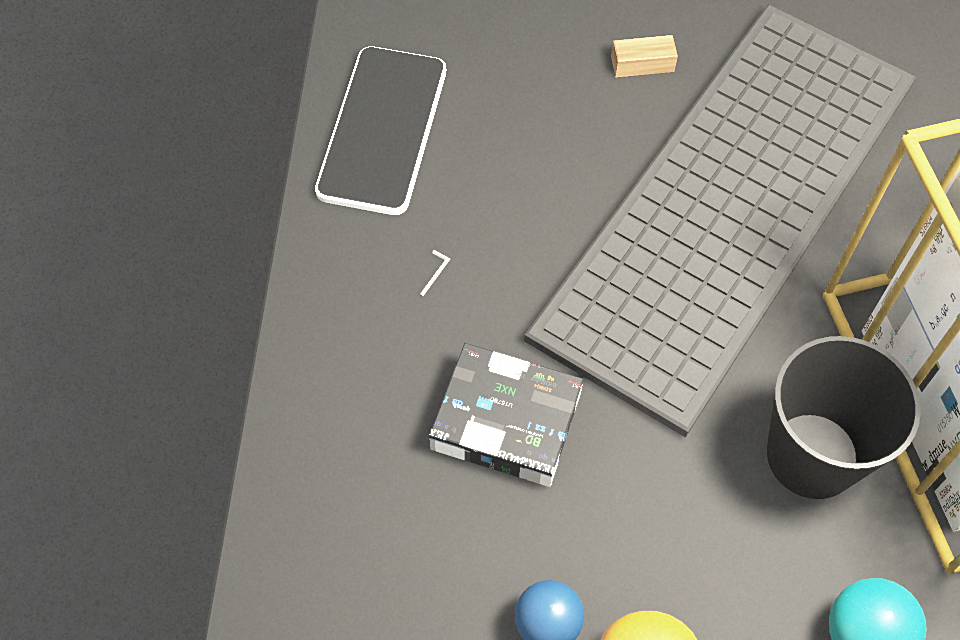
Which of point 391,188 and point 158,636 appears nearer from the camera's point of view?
point 391,188

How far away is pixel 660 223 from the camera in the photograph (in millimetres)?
932

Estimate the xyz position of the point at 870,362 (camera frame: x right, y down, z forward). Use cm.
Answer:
(24.6, 2.7, 81.4)

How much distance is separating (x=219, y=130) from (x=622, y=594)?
1200 millimetres

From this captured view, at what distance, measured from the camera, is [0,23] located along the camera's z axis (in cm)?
192.4

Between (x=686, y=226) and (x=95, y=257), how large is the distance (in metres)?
1.049

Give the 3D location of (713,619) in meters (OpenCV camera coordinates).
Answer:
(0.148, 0.189, 0.816)

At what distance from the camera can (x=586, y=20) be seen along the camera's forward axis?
1.040 m

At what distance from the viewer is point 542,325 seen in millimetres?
896

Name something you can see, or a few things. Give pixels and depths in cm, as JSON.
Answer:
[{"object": "ball", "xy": [549, 612], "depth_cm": 77.5}, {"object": "hex key", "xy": [437, 272], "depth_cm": 92.8}]

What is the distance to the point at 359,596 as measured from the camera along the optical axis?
822 mm

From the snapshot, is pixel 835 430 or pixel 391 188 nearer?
pixel 835 430

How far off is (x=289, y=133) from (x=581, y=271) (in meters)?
1.008

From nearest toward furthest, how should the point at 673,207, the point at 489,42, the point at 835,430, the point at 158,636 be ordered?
1. the point at 835,430
2. the point at 673,207
3. the point at 489,42
4. the point at 158,636

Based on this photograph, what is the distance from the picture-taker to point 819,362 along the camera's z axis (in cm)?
82.4

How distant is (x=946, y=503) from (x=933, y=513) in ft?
0.037

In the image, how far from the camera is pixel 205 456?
5.279ft

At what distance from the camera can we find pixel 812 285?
928 millimetres
